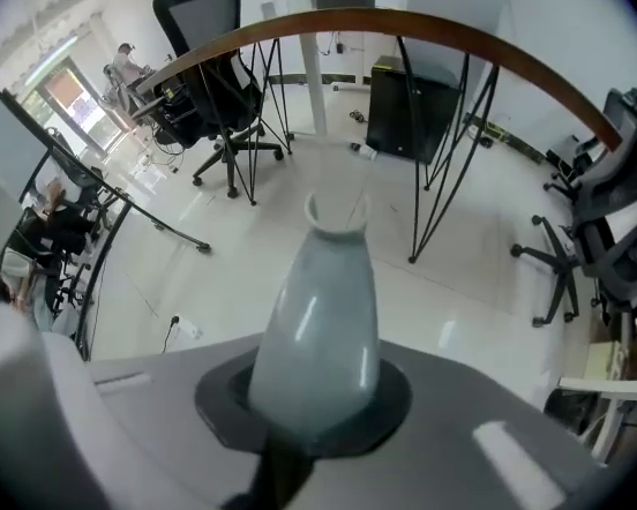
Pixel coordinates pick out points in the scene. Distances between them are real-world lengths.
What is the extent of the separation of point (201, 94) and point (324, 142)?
79.7 cm

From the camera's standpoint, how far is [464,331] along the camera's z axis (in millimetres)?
616

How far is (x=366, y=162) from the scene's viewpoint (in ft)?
3.105

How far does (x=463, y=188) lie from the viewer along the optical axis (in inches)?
32.81

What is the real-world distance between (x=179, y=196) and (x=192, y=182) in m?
0.142

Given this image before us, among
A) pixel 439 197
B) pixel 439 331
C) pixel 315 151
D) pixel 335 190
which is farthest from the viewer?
pixel 315 151

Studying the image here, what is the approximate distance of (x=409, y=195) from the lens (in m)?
0.848

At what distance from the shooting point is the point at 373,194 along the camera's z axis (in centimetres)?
86.8

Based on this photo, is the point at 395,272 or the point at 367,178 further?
the point at 367,178

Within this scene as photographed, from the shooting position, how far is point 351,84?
51.85 inches

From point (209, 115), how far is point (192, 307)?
90.9cm

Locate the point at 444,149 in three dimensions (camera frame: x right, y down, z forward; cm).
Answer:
(89.0, -71.3, 93.5)

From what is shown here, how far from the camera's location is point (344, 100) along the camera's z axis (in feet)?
4.005

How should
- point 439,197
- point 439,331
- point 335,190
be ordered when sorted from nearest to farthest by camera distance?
point 439,197 < point 439,331 < point 335,190

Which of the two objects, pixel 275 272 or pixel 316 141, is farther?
pixel 316 141

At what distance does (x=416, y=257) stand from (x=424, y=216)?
0.262m

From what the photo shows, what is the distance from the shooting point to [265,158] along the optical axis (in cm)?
104.5

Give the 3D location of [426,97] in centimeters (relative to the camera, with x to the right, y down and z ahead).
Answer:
(52.8, -73.5, 56.4)

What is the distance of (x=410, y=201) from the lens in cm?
83.7

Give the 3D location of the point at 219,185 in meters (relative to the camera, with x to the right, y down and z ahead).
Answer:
(-0.662, -0.461, 1.010)

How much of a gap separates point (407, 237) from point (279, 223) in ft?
2.090

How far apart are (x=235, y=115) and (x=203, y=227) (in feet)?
2.125

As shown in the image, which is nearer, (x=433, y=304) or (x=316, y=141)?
(x=433, y=304)
